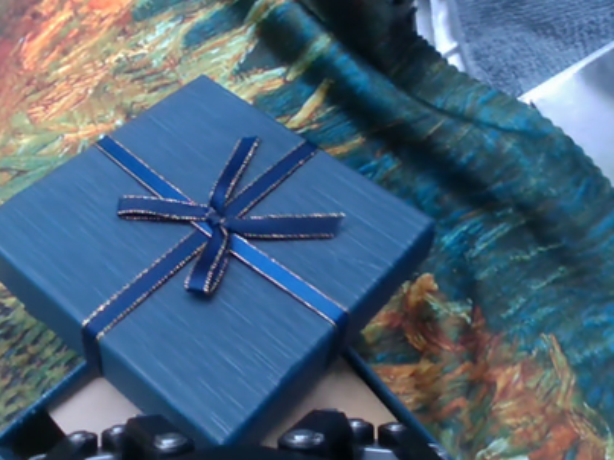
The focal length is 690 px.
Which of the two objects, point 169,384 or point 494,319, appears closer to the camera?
point 169,384

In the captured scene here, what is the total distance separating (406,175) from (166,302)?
18.5cm

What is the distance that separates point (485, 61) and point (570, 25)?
0.06 meters

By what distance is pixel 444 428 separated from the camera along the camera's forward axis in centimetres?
38.2

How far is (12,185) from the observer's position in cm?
37.1

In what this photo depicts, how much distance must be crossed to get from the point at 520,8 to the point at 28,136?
29.9 cm

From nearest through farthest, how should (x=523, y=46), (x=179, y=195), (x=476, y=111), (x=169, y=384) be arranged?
1. (x=169, y=384)
2. (x=179, y=195)
3. (x=476, y=111)
4. (x=523, y=46)

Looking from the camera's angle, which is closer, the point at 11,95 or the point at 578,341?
the point at 11,95

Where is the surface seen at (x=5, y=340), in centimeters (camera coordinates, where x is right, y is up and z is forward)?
(-16.0, -5.9, 35.5)

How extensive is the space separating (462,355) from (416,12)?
0.675ft

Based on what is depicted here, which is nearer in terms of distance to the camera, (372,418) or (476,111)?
(372,418)

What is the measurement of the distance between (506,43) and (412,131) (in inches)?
3.76

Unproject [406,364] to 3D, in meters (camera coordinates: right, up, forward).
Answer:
(0.055, -0.076, 0.393)

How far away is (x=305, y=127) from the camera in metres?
0.41

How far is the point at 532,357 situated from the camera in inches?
16.05

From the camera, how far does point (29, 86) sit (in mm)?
382

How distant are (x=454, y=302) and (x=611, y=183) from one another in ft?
0.37

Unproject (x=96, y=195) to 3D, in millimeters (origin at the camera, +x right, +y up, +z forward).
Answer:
(-95, 16, 305)

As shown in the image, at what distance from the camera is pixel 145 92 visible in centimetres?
39.3

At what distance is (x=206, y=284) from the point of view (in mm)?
277

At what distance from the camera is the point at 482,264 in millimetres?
411

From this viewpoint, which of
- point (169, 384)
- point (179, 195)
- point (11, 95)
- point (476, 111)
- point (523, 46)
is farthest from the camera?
point (523, 46)

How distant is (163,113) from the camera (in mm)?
346
